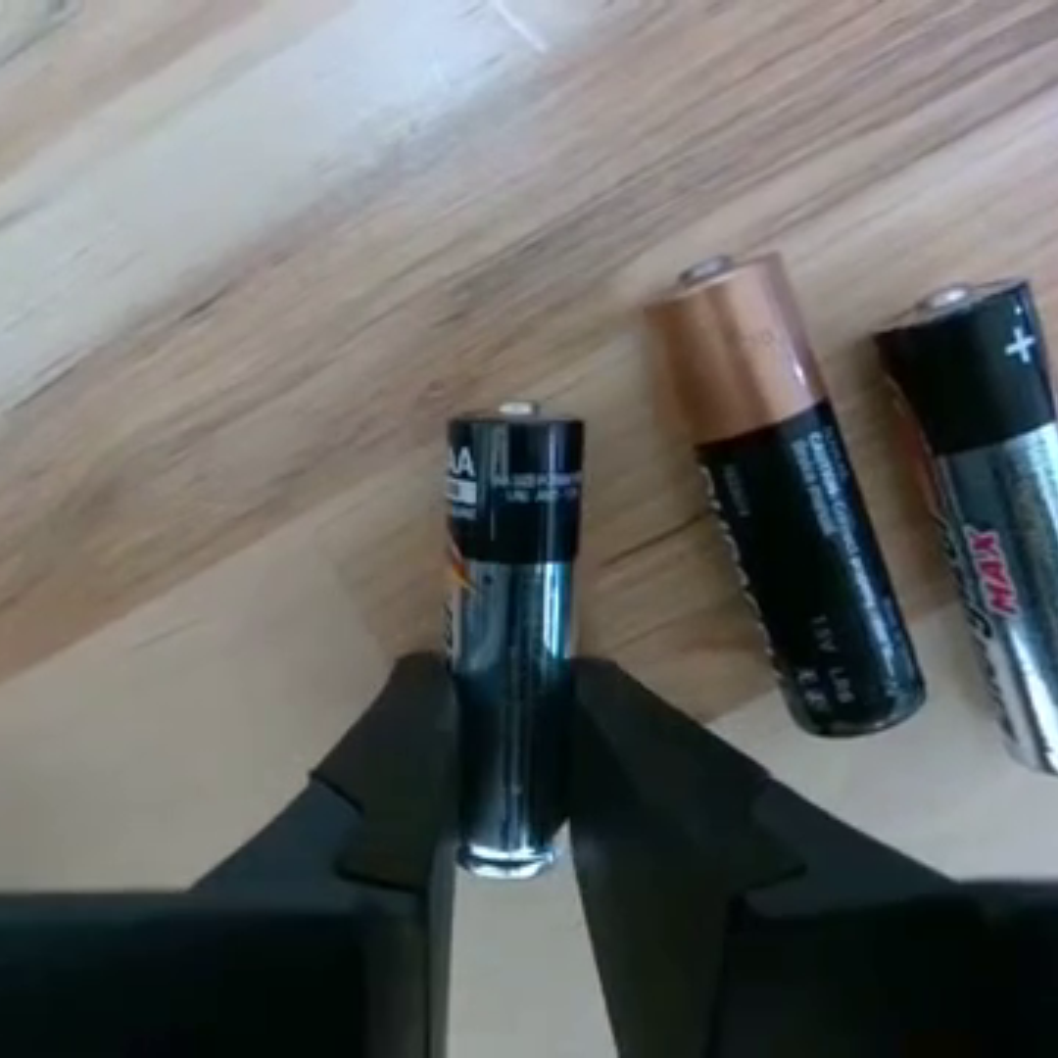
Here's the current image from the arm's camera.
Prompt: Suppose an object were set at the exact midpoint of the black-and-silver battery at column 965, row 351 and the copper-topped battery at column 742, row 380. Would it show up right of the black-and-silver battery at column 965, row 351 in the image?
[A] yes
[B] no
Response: [B]

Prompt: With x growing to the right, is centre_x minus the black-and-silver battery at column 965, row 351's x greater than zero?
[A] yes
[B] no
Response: [B]

